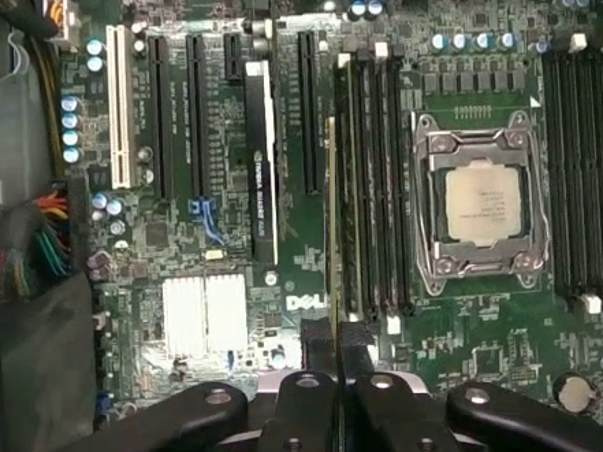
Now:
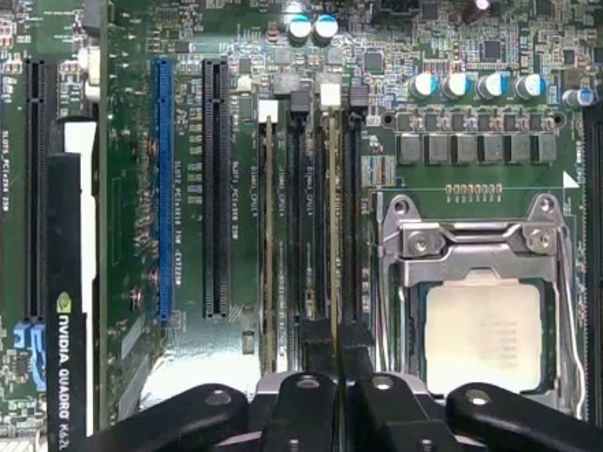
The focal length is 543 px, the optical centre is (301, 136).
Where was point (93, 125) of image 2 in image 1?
[266, 61]
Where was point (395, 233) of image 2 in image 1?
[423, 139]
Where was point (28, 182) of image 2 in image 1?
[191, 114]
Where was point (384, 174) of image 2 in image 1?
[414, 101]
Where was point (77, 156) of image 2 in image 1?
[261, 77]
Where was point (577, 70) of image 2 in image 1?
[537, 30]
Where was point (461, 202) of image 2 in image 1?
[465, 118]
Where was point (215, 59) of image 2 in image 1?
[305, 31]
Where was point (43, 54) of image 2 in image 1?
[194, 31]
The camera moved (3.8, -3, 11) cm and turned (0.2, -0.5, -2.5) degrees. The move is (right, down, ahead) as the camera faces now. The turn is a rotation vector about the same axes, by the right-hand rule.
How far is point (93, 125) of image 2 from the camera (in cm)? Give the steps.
Same point in image 1: (266, 61)
Lens distortion: small
Corrected for the turn = (266, 61) rotated by (-0.2, 0.5, 2.5) degrees = (274, 62)
Parallax in x = 274 − 93 = 181 px
Pixels from centre = 274 − 301 = -27 px
Depth = (focal length × move right − pixels from centre × move ahead) ÷ parallax = (543 × 3.8 − (-27) × 11) ÷ 181 = (2063.4 − (-297)) ÷ 181 = 2360.4 ÷ 181 = 13.0 cm
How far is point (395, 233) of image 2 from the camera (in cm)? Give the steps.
Same point in image 1: (423, 139)
Lens distortion: small
Corrected for the turn = (423, 139) rotated by (-0.2, 0.5, 2.5) degrees = (428, 146)
Parallax in y = 146 − 233 = -87 px
Pixels from centre = 146 − 136 = 10 px
Depth = (focal length × move down − pixels from centre × move ahead) ÷ parallax = (543 × (-3) − 10 × 11) ÷ (-87) = (-1629 − 110) ÷ (-87) = -1739 ÷ (-87) = 20.0 cm
